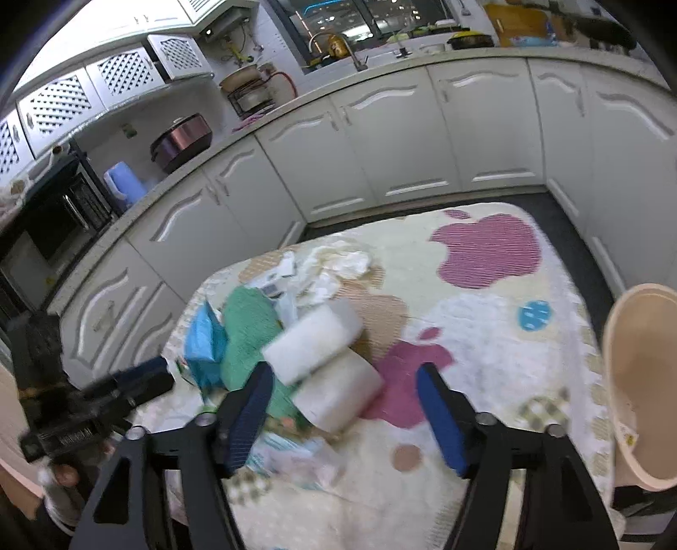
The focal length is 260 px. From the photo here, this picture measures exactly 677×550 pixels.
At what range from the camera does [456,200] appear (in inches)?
46.69

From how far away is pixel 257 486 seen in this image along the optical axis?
0.568 ft

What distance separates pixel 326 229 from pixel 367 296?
4.206 ft

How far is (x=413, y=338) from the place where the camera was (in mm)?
216

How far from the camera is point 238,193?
3.461 feet

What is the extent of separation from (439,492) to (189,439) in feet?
0.496

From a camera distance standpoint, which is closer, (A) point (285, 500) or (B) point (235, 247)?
(A) point (285, 500)

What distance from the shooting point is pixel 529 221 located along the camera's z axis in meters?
0.242

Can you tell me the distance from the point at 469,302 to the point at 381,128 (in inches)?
44.07

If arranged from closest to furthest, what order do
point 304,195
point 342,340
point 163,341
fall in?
point 342,340, point 163,341, point 304,195

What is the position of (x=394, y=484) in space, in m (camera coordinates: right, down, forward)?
(0.036, 0.125, 0.143)

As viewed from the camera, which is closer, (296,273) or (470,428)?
(470,428)

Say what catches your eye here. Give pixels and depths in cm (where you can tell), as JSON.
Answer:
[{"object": "desk", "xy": [487, 339], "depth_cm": 18.4}, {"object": "bin", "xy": [639, 381]}]

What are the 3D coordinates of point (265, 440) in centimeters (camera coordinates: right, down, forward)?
(-6.0, 11.1, 18.2)

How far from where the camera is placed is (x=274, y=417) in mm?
181

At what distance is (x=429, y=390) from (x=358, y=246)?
0.740 feet

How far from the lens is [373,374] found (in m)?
0.180

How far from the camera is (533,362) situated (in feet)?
0.500
